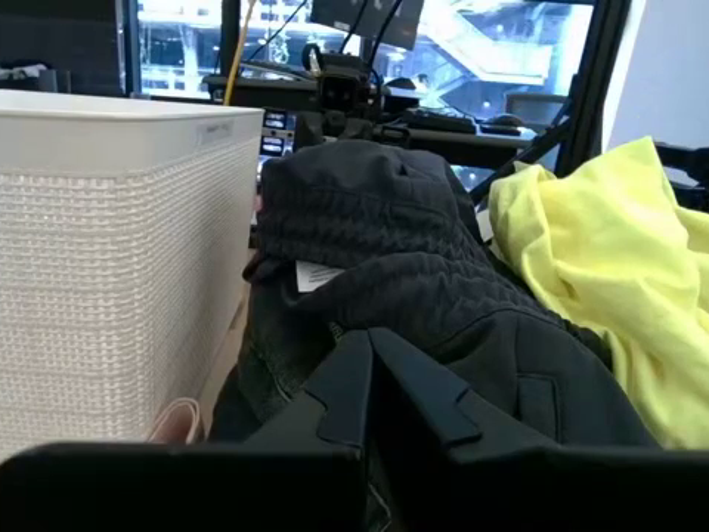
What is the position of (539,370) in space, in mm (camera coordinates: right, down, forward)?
(70, 40, 189)

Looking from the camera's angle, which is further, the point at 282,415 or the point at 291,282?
the point at 291,282

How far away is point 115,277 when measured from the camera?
0.203 meters

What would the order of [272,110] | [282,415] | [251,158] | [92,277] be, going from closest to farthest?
1. [282,415]
2. [92,277]
3. [251,158]
4. [272,110]

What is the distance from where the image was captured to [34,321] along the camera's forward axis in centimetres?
20.4

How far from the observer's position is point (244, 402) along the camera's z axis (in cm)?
25.6

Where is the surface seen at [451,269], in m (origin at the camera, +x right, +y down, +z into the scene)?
(0.044, 0.002, 0.226)

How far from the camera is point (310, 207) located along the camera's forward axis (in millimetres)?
276

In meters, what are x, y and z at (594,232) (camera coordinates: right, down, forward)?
(0.145, -0.020, 0.303)

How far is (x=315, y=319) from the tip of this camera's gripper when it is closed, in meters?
0.142

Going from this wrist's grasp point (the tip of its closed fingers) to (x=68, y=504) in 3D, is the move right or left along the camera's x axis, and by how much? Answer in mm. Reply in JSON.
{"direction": "left", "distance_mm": 22}

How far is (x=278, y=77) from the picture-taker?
3.749ft

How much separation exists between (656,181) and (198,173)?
28.7 cm

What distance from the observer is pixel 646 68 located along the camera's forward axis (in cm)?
311.3

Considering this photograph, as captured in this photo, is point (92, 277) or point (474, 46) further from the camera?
point (474, 46)

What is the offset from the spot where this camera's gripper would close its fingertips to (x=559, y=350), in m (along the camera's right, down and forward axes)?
(0.081, 0.014, 0.088)

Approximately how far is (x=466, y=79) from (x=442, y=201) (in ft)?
11.071

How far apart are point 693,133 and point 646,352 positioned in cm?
369.8

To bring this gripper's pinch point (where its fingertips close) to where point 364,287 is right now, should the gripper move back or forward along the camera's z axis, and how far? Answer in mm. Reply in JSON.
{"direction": "forward", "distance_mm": 112}

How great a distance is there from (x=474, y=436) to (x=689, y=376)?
0.685 feet

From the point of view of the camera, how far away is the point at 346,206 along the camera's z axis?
0.904ft

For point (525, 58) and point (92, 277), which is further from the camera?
point (525, 58)

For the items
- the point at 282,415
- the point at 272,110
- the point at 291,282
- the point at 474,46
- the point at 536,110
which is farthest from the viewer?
the point at 474,46

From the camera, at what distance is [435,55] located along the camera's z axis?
3296 millimetres

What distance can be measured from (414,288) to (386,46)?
1361mm

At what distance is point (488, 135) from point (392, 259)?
872 millimetres

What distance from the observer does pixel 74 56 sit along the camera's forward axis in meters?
2.967
